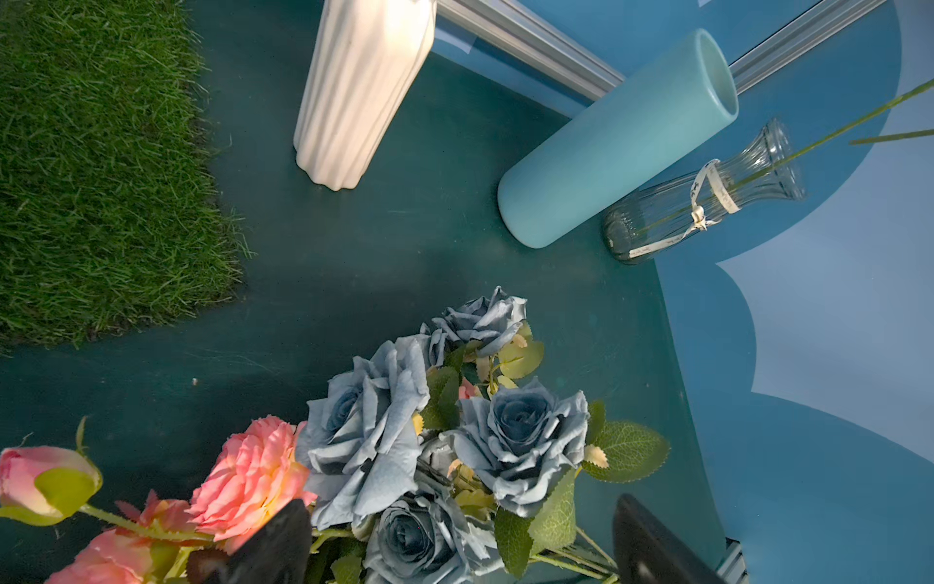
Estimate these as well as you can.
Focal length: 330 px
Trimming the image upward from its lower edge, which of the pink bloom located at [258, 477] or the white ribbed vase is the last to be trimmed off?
the white ribbed vase

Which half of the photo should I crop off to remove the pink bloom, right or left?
left

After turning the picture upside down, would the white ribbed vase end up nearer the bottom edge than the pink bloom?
yes

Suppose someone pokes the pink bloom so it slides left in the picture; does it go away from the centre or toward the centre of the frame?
away from the centre

